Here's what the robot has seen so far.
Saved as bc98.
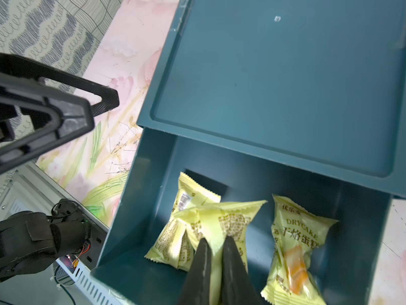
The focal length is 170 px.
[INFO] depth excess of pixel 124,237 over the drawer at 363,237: 2.6 in
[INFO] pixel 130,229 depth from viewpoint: 6.9 in
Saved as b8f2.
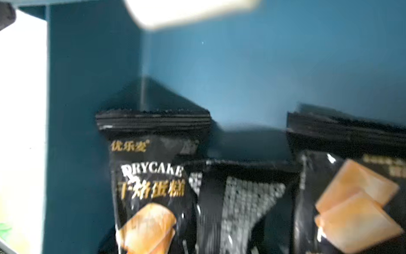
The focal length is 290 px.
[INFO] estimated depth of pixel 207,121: 5.6 in
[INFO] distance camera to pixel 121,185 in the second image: 5.2 in
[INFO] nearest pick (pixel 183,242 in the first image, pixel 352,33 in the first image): pixel 352,33 in the first image
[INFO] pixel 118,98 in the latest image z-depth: 5.9 in
